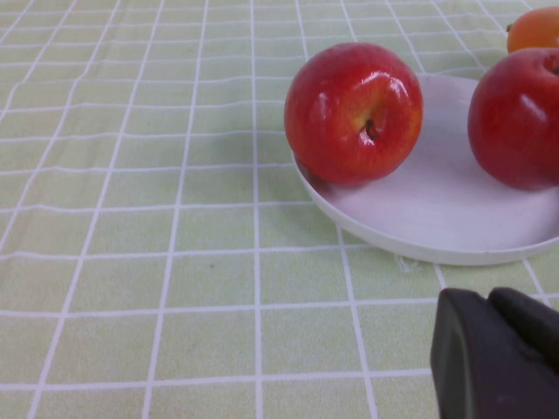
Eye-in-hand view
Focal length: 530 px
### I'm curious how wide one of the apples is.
Width-wise, one of the apples comes in at 78 mm.

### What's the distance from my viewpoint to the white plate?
The distance from the camera to the white plate is 314 mm.

